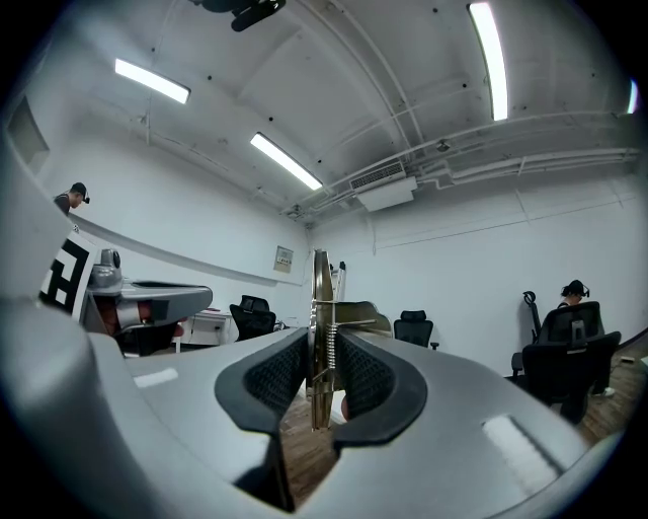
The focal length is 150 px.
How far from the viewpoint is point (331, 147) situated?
8.18 metres

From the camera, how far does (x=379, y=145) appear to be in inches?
300.43

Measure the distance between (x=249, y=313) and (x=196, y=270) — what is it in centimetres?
578.9

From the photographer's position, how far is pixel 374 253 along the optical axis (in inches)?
408.60

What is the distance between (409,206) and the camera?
953.0cm

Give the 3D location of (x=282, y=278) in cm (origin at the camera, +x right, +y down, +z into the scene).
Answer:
(-324.0, 174.1, 1258.3)

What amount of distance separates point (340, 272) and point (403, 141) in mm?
9352

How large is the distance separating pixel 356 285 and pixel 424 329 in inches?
206.24

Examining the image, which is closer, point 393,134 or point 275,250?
point 393,134

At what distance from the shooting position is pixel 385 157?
8.34 meters

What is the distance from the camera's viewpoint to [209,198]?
869.1 cm

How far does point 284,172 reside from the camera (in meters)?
9.96

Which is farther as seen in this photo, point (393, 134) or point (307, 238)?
point (307, 238)

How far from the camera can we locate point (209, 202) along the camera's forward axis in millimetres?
8685

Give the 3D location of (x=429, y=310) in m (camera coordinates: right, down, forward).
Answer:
(5.777, 2.849, 7.025)

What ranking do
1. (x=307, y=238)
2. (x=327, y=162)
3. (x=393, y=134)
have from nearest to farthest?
(x=393, y=134)
(x=327, y=162)
(x=307, y=238)

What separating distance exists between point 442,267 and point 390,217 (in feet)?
16.23
